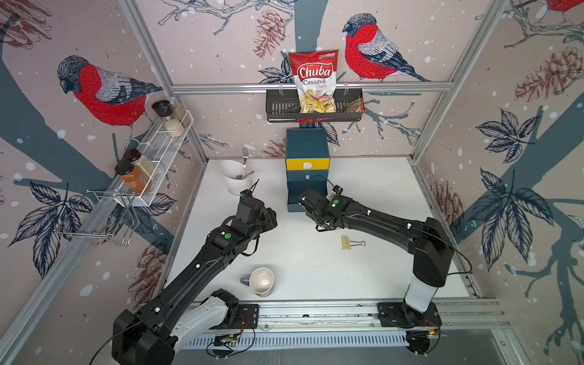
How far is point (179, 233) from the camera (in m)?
1.008
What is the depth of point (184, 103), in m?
1.014
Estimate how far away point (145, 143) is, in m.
0.783
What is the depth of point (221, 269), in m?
0.513
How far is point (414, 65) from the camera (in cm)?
91.4
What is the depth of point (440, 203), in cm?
106.5
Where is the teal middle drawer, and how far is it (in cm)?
(319, 175), 100.7 cm
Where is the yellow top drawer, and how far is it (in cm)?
(309, 164), 93.7 cm
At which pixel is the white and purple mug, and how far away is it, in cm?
(261, 280), 81.7 cm
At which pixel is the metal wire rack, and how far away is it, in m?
(97, 212), 0.596 m
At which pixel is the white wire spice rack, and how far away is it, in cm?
(162, 147), 84.2 cm
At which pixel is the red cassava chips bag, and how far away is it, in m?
(314, 72), 0.818 m
